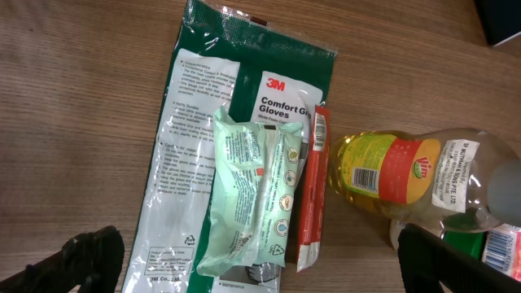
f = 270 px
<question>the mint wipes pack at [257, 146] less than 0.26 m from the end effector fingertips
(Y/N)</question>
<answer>Y</answer>
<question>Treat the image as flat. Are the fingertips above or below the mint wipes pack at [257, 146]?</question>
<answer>below</answer>
